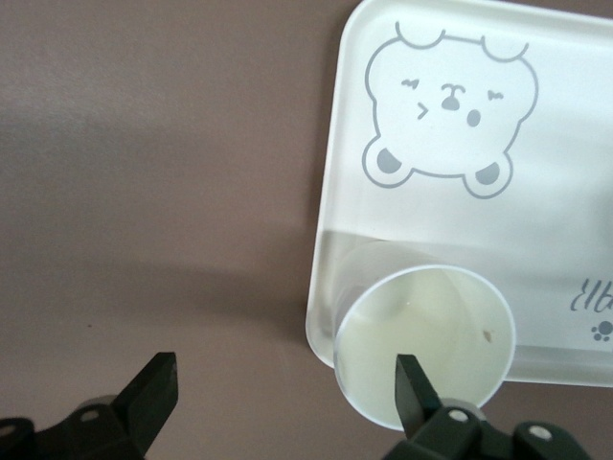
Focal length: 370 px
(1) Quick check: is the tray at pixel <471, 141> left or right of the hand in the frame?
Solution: right
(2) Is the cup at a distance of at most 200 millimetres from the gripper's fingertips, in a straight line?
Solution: Yep
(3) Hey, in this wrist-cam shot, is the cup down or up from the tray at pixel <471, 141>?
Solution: down
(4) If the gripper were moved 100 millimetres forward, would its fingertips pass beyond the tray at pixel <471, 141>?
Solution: Yep
